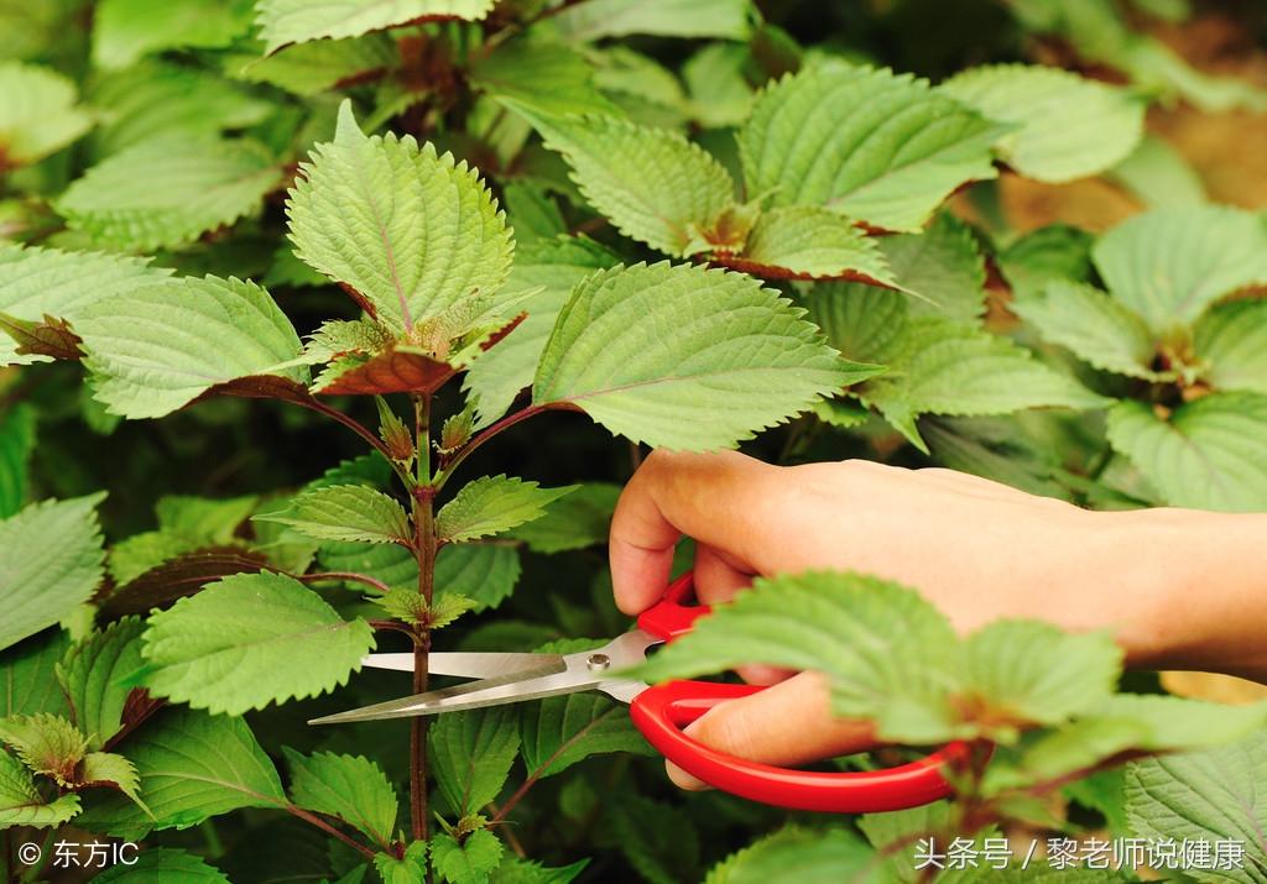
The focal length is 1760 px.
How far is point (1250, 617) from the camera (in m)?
0.547
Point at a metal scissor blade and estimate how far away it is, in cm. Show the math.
Position in the image: (473, 695)
Opposite edges: (311, 721), (599, 678)
Size in the image = √((599 - 311)² + (721 - 678)²) = 291 px
Actual size ≈ 9.8 cm
Depth = focal length × actual size / size in the image = 1760 × 9.8 / 291 = 59.3 cm
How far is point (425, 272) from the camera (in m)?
0.571
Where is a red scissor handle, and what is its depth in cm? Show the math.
Position in the image: (754, 775)
Opposite edges: (647, 689), (929, 803)
Size in the image = √((929 - 647)² + (803 - 689)²) = 304 px
Actual size ≈ 9.3 cm
Depth = focal length × actual size / size in the image = 1760 × 9.3 / 304 = 53.8 cm
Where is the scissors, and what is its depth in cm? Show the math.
Position in the image: (663, 714)
Opposite edges: (369, 658), (947, 789)
Size in the image = √((947 - 369)² + (789 - 658)²) = 593 px
Actual size ≈ 19.3 cm
Depth = focal length × actual size / size in the image = 1760 × 19.3 / 593 = 57.3 cm
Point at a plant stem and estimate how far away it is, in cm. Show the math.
Position in the image: (421, 633)
Opposite edges: (417, 838), (425, 395)
Size in the image = √((425 - 417)² + (838 - 395)²) = 443 px
Actual size ≈ 14.3 cm
Depth = focal length × actual size / size in the image = 1760 × 14.3 / 443 = 56.8 cm
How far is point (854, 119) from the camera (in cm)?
69.1
